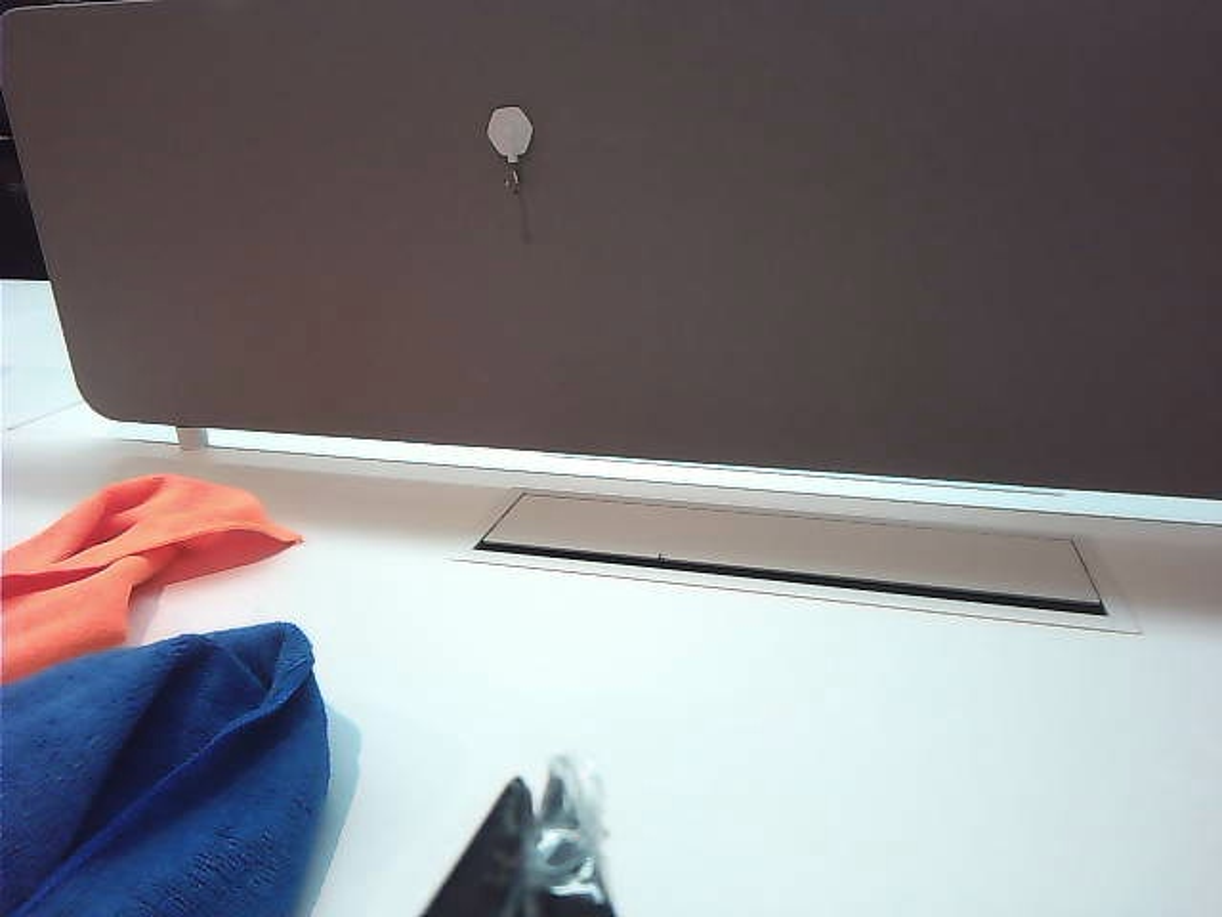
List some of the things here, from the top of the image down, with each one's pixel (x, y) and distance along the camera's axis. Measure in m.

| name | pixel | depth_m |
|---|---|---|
| white hook | [510, 130] | 0.577 |
| gray desk divider panel | [949, 239] | 0.538 |
| orange cloth | [67, 589] | 0.469 |
| blue towel | [178, 776] | 0.295 |

